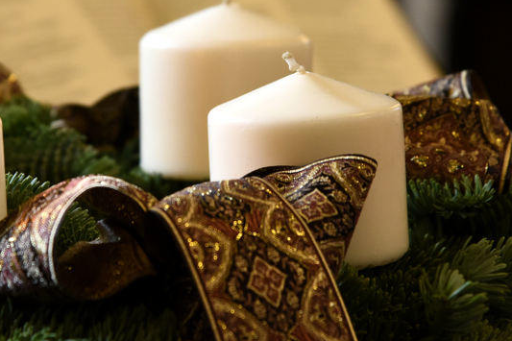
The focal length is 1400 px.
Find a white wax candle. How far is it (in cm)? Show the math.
Position in the image: (317, 135)
Endpoints: (238, 97), (405, 199)
Apparent size = sqrt((405 - 238)^2 + (199 - 97)^2) = 196 px
Physical size ≈ 5.8 cm
Distance = focal length * physical size / apparent size = 1400 * 5.8 / 196 = 41.4 cm
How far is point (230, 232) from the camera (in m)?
0.37
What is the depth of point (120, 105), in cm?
56.4
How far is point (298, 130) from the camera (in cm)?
40.7
